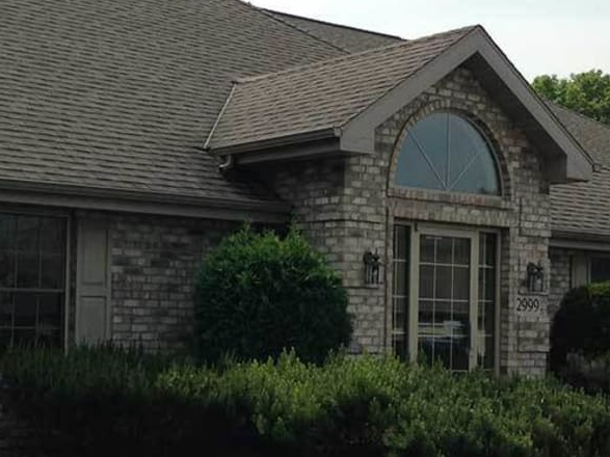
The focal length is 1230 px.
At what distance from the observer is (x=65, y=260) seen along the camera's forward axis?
13291 mm

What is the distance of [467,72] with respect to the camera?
49.5ft

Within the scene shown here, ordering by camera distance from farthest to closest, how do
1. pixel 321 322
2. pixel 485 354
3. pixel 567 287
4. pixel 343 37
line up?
1. pixel 343 37
2. pixel 567 287
3. pixel 485 354
4. pixel 321 322

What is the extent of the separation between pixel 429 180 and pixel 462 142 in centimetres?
74

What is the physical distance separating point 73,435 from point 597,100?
149ft

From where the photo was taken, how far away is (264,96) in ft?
52.7

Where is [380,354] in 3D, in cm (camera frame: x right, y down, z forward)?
(87, 144, 1405)

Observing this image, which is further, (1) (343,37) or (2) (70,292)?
(1) (343,37)

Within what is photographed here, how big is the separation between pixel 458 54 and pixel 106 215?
4.51m

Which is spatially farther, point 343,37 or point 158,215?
point 343,37

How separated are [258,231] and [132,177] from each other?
6.06 feet

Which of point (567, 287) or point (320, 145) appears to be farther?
point (567, 287)

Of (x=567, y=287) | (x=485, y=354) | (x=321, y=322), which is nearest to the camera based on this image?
(x=321, y=322)

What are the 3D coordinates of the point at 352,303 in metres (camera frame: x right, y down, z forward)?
(0.53, 0.84, 13.78)

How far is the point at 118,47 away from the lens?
1686 centimetres

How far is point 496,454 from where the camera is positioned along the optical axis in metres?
10.2

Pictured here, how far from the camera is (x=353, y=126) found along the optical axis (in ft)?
43.9

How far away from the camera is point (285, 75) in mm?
16587

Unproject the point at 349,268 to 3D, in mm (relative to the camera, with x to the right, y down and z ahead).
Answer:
(500, 448, 13799)

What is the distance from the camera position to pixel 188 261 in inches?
556

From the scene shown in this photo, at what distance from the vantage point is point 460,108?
49.0 feet

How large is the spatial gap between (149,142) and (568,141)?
17.1ft

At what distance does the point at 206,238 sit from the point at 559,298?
20.7ft
